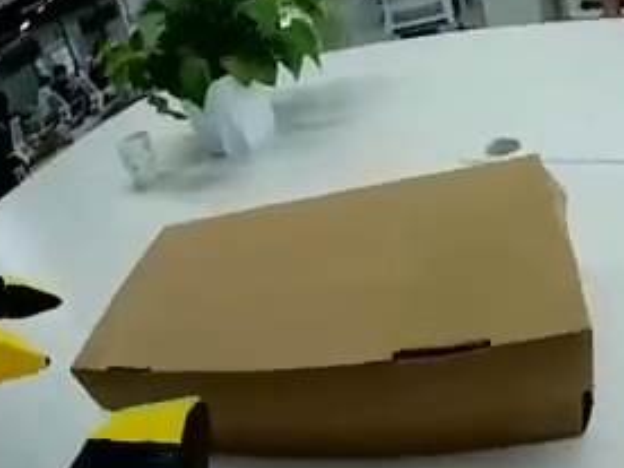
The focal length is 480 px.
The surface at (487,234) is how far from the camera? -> 22.9 cm
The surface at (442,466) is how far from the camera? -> 22.7 cm
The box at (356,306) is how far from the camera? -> 22.4 cm
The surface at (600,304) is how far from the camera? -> 26.6 cm
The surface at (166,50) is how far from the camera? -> 65.5 cm
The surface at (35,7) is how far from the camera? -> 500.5 cm
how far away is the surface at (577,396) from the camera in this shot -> 18.2 cm
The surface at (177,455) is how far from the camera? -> 9.2 cm
